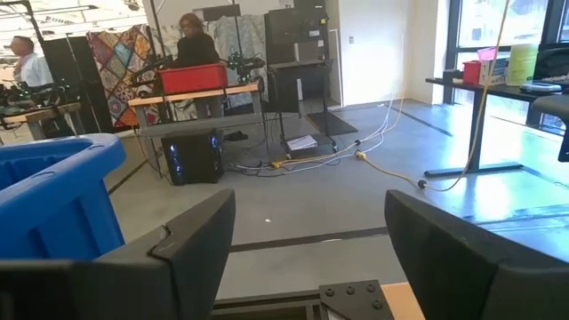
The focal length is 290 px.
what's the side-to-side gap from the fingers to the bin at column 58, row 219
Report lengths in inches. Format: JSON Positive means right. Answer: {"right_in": -5.4}
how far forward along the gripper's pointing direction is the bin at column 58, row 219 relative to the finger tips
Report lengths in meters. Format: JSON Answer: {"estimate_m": 0.042}
